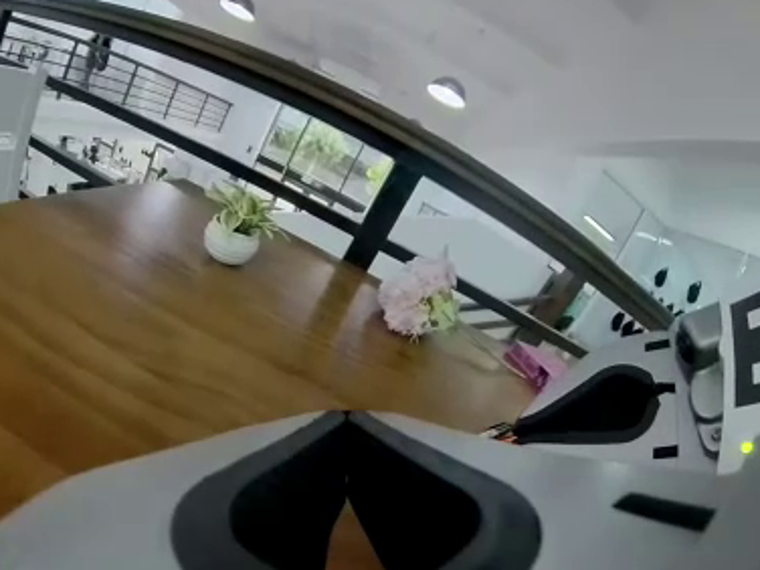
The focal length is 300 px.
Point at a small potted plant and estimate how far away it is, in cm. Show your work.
Pixel: (231, 237)
Edges: (209, 223), (282, 231)
Apparent size = √((282 - 209)² + (231 - 223)²) = 73 px
Physical size ≈ 8.0 cm
Depth = focal length · physical size / apparent size = 300 · 8.0 / 73 = 32.9 cm
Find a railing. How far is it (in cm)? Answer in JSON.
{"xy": [419, 154], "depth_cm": 55.4}
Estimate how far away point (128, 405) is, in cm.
13.7
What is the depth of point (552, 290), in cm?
208.3
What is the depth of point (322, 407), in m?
0.21
